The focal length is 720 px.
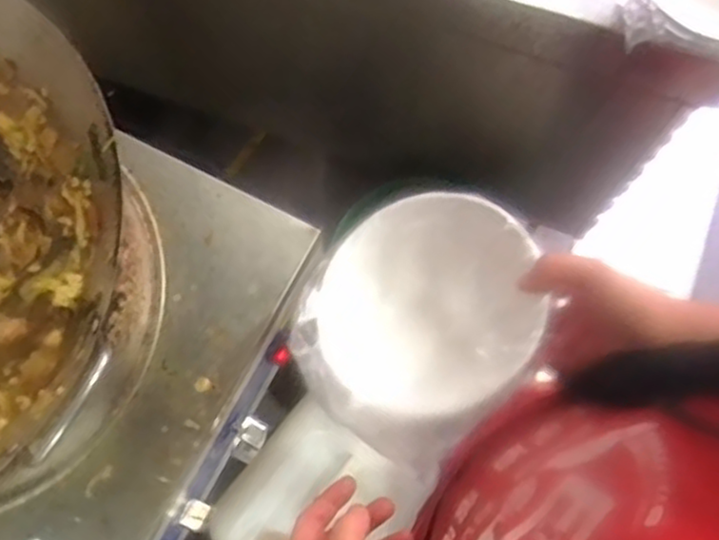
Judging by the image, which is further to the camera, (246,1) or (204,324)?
(246,1)

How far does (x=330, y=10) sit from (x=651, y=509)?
0.75 m

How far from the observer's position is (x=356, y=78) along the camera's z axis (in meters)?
1.04

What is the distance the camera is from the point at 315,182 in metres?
1.39

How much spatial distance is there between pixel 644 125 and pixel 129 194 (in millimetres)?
605

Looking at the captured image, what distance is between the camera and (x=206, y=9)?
1018 mm

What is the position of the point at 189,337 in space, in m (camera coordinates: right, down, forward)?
(-0.174, 0.069, 0.745)

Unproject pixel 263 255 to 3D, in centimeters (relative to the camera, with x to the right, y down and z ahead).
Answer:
(-9.9, -1.5, 75.3)

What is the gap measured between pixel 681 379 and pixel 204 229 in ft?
1.79

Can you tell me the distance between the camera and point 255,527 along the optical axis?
1040 mm

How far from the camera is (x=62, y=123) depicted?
2.051 feet

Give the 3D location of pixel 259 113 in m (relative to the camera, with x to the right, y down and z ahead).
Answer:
(-0.176, -0.274, 1.269)

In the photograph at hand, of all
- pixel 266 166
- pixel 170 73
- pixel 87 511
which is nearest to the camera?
pixel 87 511

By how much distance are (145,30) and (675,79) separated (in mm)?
786

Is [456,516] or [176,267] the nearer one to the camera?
[456,516]

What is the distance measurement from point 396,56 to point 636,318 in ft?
1.86

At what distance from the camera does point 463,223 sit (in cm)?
53.8

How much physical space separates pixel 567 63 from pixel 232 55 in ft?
1.76

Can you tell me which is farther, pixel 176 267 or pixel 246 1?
pixel 246 1

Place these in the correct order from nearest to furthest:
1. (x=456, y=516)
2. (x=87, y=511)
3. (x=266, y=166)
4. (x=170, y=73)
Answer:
(x=456, y=516) < (x=87, y=511) < (x=170, y=73) < (x=266, y=166)

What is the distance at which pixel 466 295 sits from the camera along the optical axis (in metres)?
0.55

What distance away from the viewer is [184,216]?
0.77 metres

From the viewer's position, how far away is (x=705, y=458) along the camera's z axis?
27.3 centimetres
